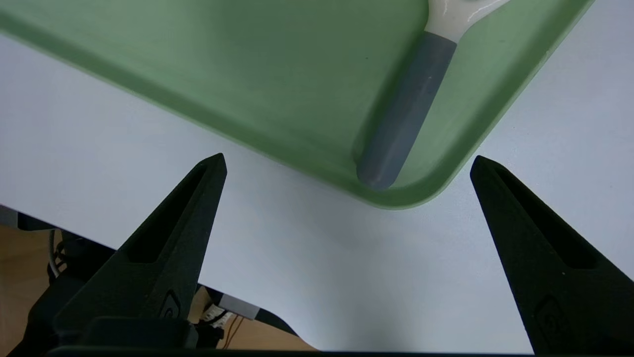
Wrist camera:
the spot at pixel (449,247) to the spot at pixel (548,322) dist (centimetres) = 14.6
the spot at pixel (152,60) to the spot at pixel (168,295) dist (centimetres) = 15.2
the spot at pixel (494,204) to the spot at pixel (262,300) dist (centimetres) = 20.8
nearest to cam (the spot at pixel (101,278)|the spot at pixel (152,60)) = spot at pixel (101,278)
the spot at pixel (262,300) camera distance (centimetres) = 25.9
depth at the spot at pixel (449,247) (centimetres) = 21.6
